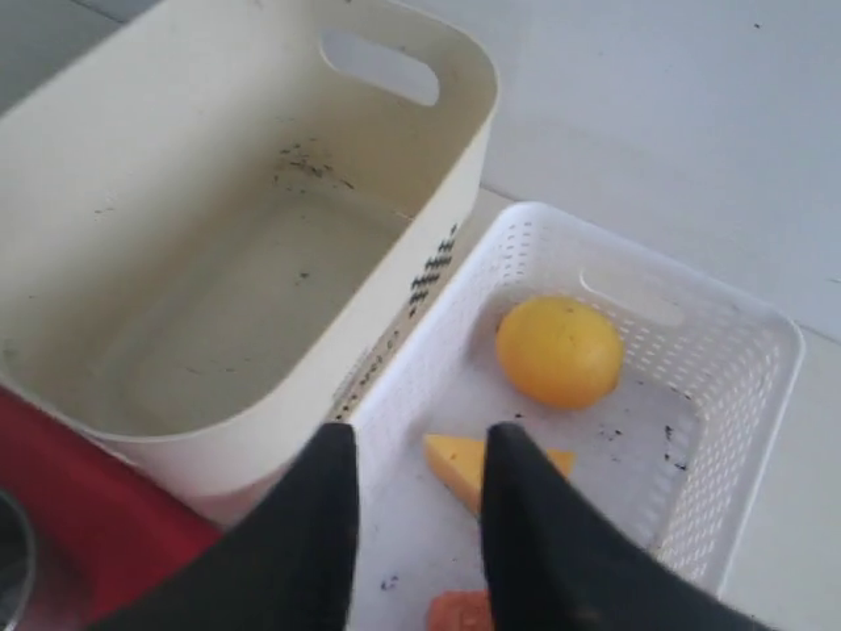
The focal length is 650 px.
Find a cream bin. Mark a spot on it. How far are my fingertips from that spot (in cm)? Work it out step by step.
Where the fingertips would meet: at (426, 473), depth ≈ 12.0 cm
Cream bin: at (235, 262), depth ≈ 40.7 cm
Forward = object depth - fingertip depth = 40.7 - 12.0 = 28.7 cm
Right of the fingertips ≈ -11.6 cm
Down from the fingertips ≈ -5.2 cm
Total distance = √(forward² + right² + down²) = √(28.7² + (-11.6)² + (-5.2)²) = 31.4 cm
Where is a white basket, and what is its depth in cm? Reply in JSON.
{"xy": [735, 434], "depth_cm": 29.2}
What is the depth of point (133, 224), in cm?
35.3
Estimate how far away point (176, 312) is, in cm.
38.6
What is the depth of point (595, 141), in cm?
37.1
